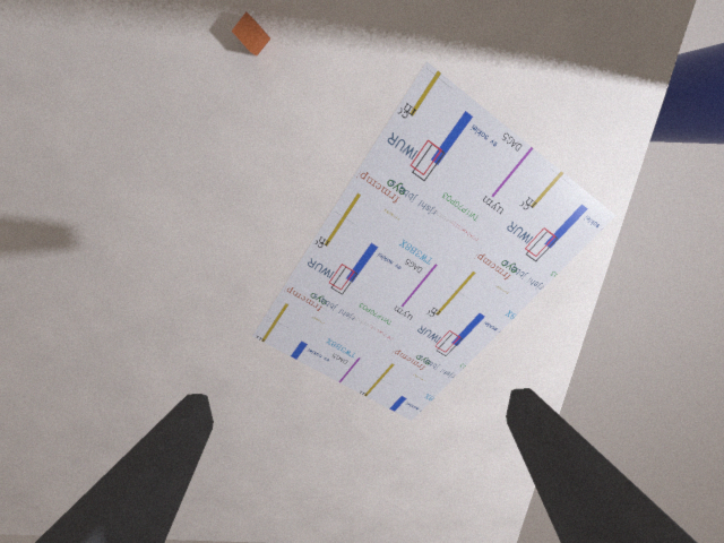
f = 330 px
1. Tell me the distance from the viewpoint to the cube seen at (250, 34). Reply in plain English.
The cube seen at (250, 34) lies at roughly 22.7 cm from the camera.
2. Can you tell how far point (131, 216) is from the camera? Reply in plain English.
Looking through the camera, point (131, 216) is about 29.7 cm away.
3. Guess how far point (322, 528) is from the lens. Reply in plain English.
The depth of point (322, 528) is 47.4 cm.
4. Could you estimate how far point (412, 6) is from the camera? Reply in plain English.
Measured from the camera, point (412, 6) is 23.2 cm away.
